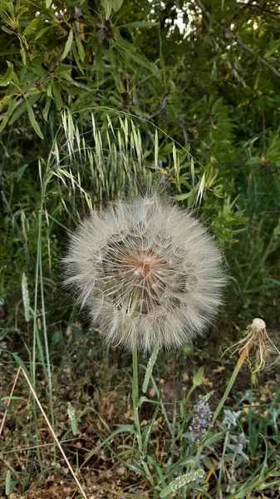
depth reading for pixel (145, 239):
458 mm
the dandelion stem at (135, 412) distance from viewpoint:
438 mm
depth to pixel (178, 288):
457 mm
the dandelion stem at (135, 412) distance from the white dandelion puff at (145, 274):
80 mm
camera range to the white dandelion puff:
448 mm
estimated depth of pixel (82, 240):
462 mm
